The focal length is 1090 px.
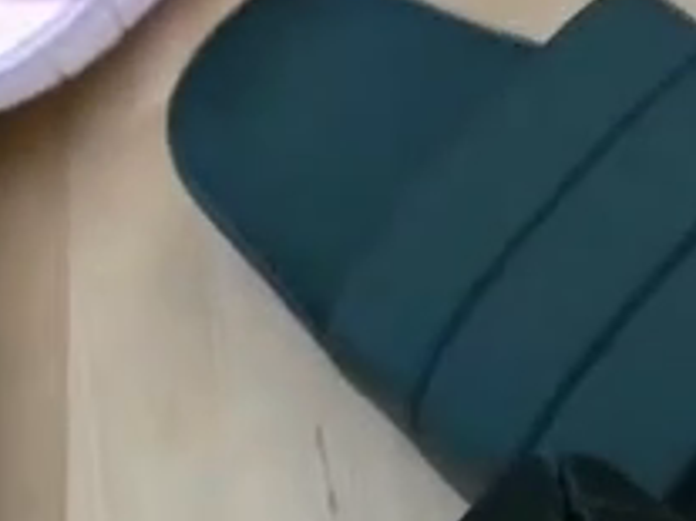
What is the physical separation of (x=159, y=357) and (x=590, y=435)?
0.523ft

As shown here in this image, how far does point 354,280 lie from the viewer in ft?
0.642

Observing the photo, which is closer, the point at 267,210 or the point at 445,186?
the point at 445,186

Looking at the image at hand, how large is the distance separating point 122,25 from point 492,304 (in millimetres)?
214

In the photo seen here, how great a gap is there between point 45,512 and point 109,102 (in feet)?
0.465

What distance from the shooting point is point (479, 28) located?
25.6 centimetres

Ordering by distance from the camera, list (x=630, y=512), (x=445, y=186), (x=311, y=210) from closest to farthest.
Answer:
(x=630, y=512) < (x=445, y=186) < (x=311, y=210)

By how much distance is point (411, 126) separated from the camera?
24.9 centimetres

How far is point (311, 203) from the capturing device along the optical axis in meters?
0.254

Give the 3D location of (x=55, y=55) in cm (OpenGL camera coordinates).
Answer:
(-8.7, 6.1, -34.2)

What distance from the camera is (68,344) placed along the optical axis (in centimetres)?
31.9

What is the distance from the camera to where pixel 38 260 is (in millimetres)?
346

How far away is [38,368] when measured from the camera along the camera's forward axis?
0.321 meters

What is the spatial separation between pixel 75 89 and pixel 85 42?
4.0 centimetres

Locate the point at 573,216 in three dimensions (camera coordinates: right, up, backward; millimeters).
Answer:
(38, 7, -179)

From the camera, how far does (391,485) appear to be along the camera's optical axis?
24.2cm

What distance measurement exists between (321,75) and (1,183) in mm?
152

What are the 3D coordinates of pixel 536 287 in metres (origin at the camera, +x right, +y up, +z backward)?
(0.031, -0.004, -0.176)

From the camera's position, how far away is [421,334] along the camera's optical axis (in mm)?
185

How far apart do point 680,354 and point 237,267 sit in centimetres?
16.1

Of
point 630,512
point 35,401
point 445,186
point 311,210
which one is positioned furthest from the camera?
point 35,401

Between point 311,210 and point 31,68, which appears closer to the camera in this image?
point 311,210
